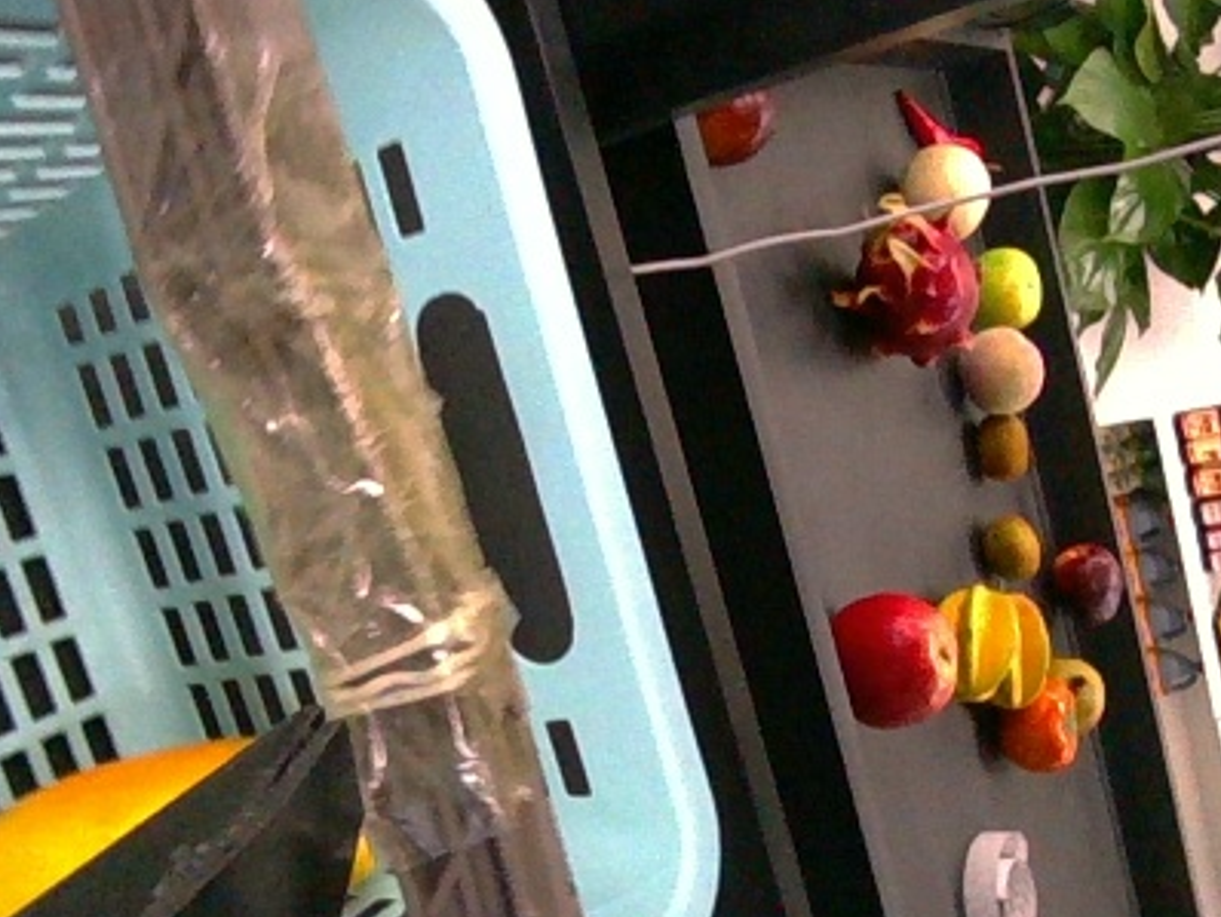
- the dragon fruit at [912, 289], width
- 118 mm.
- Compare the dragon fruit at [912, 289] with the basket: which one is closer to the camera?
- The basket.
